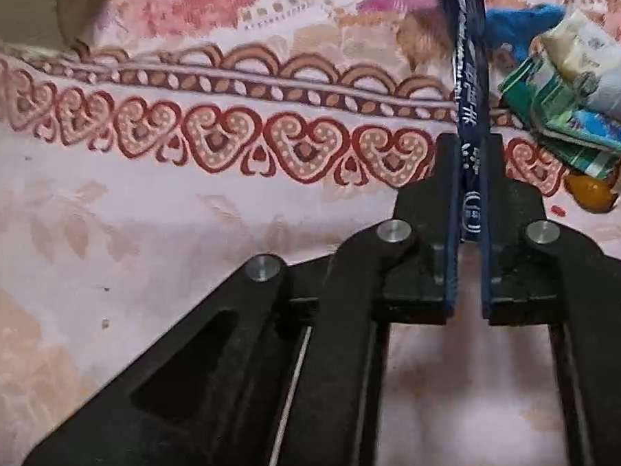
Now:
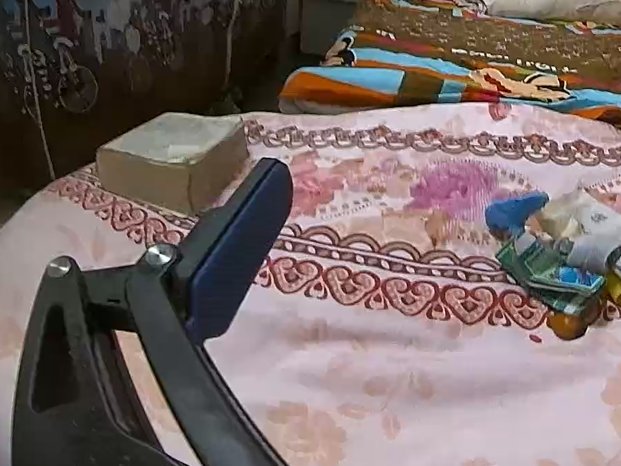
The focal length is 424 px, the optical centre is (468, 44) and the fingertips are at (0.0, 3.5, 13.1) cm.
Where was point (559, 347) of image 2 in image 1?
[591, 225]
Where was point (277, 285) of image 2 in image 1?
[198, 159]
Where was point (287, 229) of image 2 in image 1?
[200, 54]
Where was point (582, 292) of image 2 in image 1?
[611, 149]
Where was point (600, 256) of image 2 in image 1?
out of view
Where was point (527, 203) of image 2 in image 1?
[542, 18]
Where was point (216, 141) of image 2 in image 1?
out of view
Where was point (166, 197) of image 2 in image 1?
[30, 29]
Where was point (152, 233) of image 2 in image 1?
[15, 97]
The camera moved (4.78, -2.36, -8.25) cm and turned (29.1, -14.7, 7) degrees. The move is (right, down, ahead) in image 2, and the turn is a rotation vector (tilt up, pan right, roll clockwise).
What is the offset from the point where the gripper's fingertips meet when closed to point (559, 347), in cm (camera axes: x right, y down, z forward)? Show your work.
In image 1: (591, 225)
Lens distortion: noticeable, but triangulation still works here
Without the rotation = (591, 225) rotated by (-29.1, 14.7, -7) degrees = (895, 627)
Disparity in x = 895 - 559 = 336 px
Pixels from centre = 895 - 468 = 427 px
Depth = (focal length * move right - pixels from centre * move ahead) / disparity = (424 * 4.78 - 427 * (-8.25)) / 336 = (2026.72 - (-3522.75)) / 336 = 5549.47 / 336 = 16.5 cm
Right of the camera ~ 4.4 cm
Down from the camera ~ 14.8 cm
Offset = (right, down, depth) - fingertips = (4.4, 14.8, 16.5) - (0.0, 3.5, 13.1) = (4.4, 11.3, 3.4) cm
Between the fingers? no
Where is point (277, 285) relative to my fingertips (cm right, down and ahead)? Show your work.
In image 1: (198, 159)
Lens distortion: too large to triangulate
Estimated depth ~ 18.1 cm
Right of the camera ~ -10.1 cm
Down from the camera ~ 12.8 cm
Offset = (right, down, depth) - fingertips = (-10.1, 12.8, 18.1) - (0.0, 3.5, 13.1) = (-10.1, 9.3, 5.0) cm
Between the fingers? no
